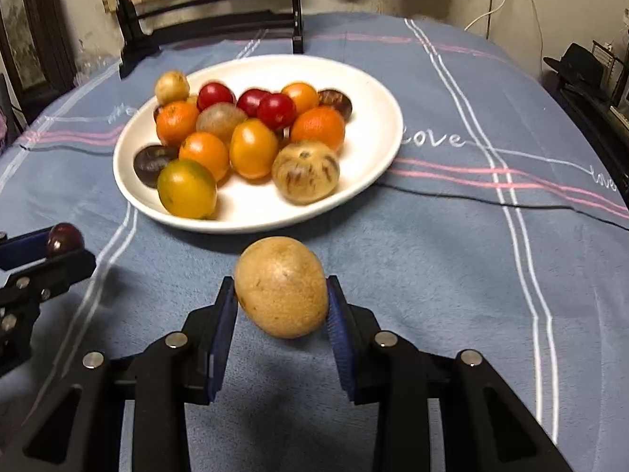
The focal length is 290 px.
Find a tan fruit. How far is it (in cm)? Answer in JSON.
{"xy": [279, 281], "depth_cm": 10.0}
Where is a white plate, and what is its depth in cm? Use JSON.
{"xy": [248, 208], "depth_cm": 20.7}
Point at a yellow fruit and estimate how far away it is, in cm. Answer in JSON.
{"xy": [187, 191], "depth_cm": 17.0}
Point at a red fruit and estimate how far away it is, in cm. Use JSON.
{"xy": [277, 110], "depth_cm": 20.5}
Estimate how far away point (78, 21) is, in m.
1.017
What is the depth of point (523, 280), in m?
0.144
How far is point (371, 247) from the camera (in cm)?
17.9
